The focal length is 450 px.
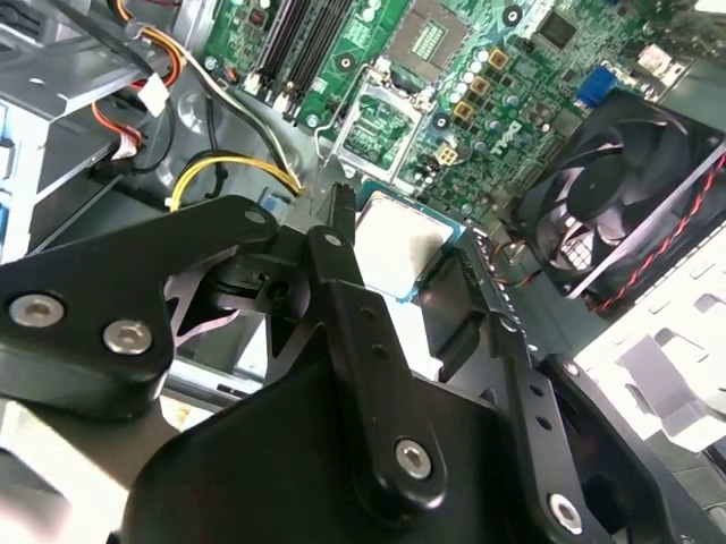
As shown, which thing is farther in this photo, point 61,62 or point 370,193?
point 61,62

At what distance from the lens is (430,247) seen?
0.152 m

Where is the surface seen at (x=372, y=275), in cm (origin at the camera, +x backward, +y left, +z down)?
(-15.6, -0.4, 0.2)

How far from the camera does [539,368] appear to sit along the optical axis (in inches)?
4.57

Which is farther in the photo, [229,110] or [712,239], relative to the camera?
[229,110]

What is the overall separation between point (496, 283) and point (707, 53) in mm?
219

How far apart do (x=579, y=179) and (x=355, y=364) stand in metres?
0.217

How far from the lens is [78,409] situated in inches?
2.40

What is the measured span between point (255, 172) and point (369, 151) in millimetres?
87

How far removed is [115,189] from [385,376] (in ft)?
1.047

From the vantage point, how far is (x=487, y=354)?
11.0 cm

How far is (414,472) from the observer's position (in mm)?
61

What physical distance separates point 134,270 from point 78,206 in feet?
0.710

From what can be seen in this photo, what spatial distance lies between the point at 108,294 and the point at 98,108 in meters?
0.208

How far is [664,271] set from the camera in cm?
19.4

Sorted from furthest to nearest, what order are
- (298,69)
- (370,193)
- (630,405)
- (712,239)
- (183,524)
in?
1. (630,405)
2. (298,69)
3. (712,239)
4. (370,193)
5. (183,524)

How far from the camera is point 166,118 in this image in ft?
1.016

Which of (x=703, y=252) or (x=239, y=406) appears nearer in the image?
(x=239, y=406)

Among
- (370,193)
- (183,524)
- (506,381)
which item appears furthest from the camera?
(370,193)

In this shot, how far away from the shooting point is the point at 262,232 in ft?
0.339

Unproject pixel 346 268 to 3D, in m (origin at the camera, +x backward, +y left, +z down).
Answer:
(-0.104, 0.004, 0.000)

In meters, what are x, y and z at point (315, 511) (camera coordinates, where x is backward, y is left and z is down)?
(-0.057, 0.006, 0.031)

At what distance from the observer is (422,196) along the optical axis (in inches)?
13.55
